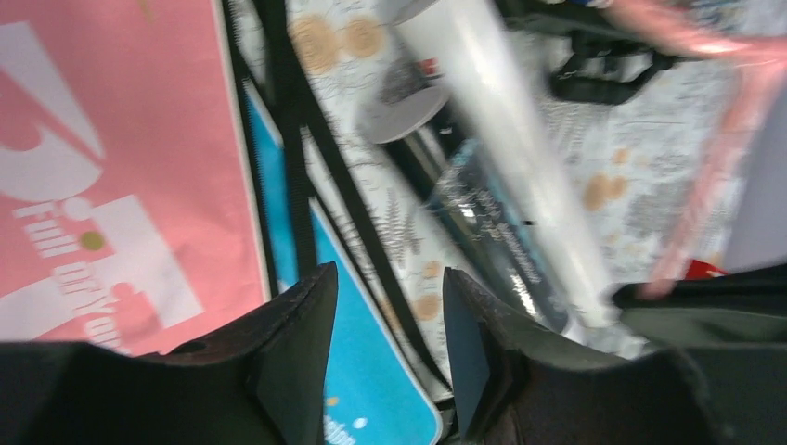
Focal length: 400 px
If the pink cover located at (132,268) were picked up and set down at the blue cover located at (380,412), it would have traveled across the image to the right.
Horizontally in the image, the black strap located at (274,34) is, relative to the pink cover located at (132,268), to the right.
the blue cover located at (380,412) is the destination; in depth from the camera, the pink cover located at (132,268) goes farther
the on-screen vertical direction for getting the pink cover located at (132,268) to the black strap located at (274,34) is up
